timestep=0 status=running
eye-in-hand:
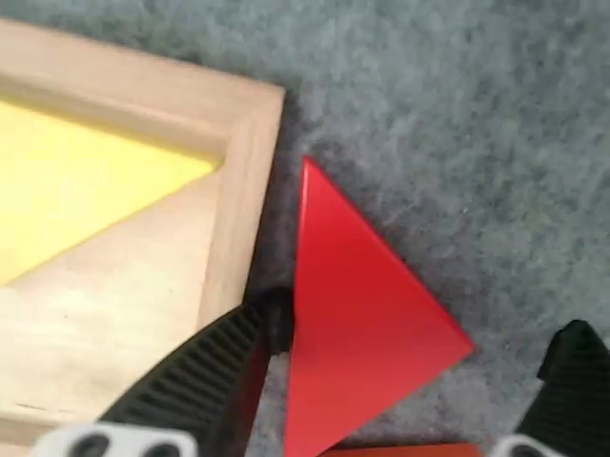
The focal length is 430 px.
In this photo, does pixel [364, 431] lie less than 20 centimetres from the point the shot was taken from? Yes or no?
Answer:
yes
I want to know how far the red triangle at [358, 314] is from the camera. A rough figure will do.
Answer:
Around 11 centimetres.
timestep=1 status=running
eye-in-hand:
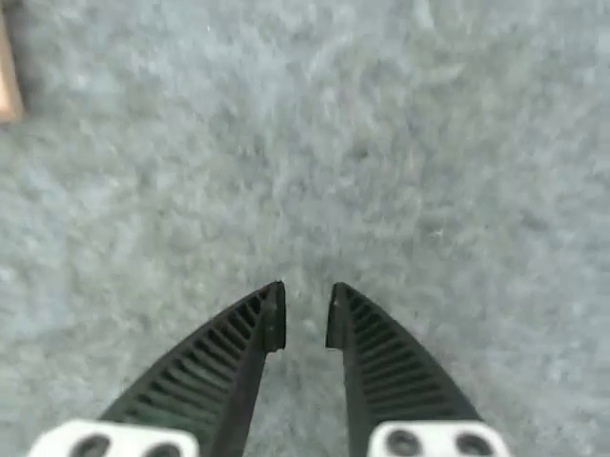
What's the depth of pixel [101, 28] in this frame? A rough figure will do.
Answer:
14 centimetres from the camera.
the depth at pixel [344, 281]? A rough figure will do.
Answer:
Estimated at 14 centimetres.
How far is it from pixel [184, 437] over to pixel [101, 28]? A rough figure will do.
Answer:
Roughly 12 centimetres.
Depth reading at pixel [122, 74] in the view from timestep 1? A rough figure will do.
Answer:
Close to 14 centimetres.
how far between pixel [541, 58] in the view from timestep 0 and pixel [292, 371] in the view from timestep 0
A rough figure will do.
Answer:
It comes to 10 centimetres.
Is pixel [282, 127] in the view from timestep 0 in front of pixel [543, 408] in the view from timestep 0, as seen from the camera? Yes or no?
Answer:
no
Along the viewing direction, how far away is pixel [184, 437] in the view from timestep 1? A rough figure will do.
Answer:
It's roughly 7 centimetres from the lens.
